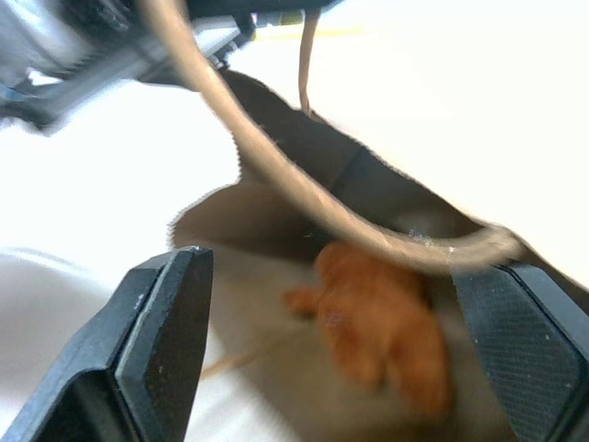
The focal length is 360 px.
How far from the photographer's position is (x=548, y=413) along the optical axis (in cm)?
6.5

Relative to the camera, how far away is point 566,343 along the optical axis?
6.1 centimetres

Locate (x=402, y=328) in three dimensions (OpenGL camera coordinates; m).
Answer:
(0.049, -0.046, -0.155)

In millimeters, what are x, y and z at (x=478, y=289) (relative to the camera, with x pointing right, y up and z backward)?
(46, -17, -87)

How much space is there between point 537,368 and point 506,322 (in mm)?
11

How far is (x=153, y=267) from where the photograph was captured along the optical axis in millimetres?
77

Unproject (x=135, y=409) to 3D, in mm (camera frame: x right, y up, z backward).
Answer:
(-25, -30, -58)

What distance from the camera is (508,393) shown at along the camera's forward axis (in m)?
0.076

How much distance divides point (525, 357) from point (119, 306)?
7.9 centimetres

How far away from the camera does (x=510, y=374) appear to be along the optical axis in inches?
2.98

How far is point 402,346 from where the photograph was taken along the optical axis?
0.152 m

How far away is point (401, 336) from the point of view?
0.154 m

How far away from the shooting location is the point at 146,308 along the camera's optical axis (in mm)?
64

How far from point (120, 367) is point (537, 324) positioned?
0.243ft

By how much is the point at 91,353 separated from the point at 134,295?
13 mm

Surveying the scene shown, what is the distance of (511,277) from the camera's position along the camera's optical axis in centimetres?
7.7
